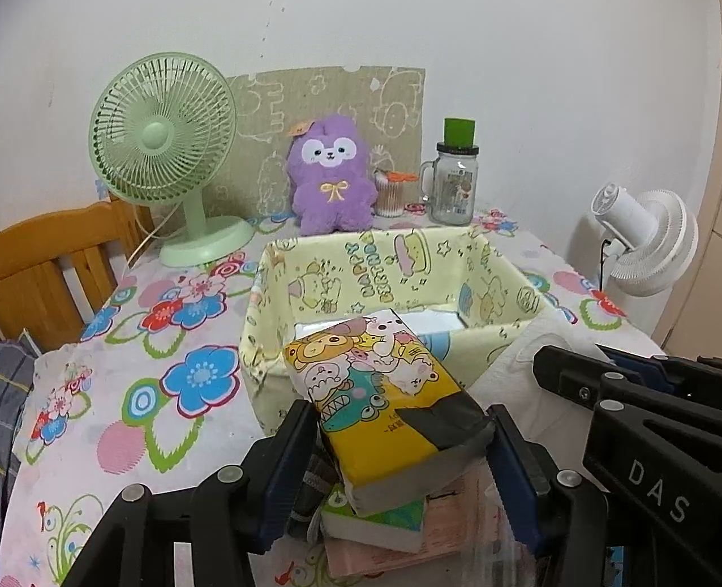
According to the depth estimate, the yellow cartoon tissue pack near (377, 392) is 0.102 m from the camera.
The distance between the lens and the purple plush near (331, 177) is 0.529 m.
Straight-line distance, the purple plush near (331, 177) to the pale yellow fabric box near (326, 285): 0.277 m.
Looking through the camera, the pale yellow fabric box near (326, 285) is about 0.315 m away.
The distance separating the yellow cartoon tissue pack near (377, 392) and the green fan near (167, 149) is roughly 0.424 m.
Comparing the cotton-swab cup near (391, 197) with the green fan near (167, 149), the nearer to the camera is the green fan.
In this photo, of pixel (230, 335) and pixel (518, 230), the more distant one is pixel (518, 230).
